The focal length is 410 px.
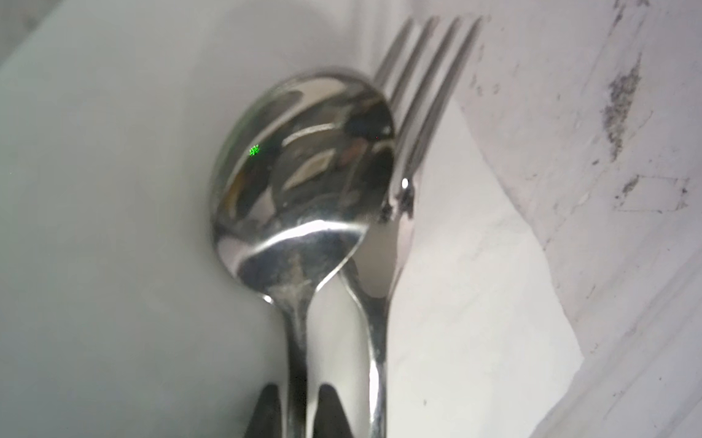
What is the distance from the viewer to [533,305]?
0.149 meters

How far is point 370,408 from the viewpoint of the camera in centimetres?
11.6

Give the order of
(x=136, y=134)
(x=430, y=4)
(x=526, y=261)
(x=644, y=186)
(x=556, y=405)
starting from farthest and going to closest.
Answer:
(x=556, y=405) > (x=644, y=186) > (x=526, y=261) > (x=430, y=4) > (x=136, y=134)

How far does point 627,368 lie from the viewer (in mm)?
218

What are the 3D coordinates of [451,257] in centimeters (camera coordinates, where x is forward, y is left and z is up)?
(11.6, -2.6, -0.9)

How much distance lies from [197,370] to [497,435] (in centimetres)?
12.9

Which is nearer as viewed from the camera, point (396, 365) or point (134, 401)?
point (134, 401)

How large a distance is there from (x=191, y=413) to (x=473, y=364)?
0.089 meters

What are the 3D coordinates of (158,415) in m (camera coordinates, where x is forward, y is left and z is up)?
(0.084, 0.039, -0.037)

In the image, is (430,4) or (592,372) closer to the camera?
(430,4)

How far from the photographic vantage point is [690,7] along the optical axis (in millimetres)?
135

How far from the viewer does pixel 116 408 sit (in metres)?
0.078

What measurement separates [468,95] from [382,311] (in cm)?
5.2

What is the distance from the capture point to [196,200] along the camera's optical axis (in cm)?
7.1

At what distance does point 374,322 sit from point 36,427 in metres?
0.070

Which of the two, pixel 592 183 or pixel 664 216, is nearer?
pixel 592 183

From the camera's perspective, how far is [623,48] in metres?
0.124

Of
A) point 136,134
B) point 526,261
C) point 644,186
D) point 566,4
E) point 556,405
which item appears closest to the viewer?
point 136,134

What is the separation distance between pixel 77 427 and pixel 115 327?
20 mm

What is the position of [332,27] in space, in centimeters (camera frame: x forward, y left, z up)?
(7.3, 0.4, 3.3)

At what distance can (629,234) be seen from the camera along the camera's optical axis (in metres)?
0.170

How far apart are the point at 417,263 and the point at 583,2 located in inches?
2.95

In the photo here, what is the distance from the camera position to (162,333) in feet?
0.253
